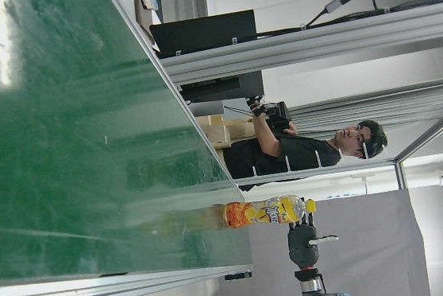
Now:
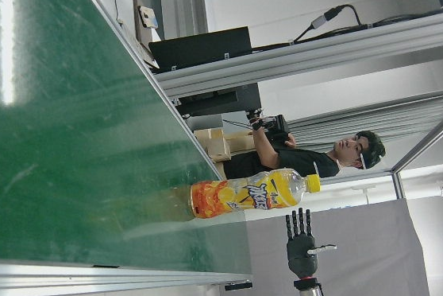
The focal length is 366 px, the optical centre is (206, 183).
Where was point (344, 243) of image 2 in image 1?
[344, 233]
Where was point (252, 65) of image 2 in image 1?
[261, 51]
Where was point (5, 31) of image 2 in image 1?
out of view
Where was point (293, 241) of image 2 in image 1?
[294, 231]
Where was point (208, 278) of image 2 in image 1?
[211, 274]
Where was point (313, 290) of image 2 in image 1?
[313, 281]
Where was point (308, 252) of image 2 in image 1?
[309, 242]
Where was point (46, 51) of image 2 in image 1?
[45, 32]
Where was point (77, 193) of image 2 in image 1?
[81, 195]
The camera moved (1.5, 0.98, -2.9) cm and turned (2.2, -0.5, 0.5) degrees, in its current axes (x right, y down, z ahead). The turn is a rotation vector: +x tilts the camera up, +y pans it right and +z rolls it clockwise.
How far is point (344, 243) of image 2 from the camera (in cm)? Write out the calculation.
Same point in image 1: (344, 233)
Lens distortion: small
Without the rotation = (344, 233) rotated by (-2.2, 0.5, -0.5) degrees = (349, 246)
Shift in x = 349 - 344 = 5 px, too small to triangulate
Depth ~ 172.5 cm
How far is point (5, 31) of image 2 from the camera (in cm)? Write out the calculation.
Same point in image 1: out of view, so can't triangulate
Depth ~ 21.4 cm
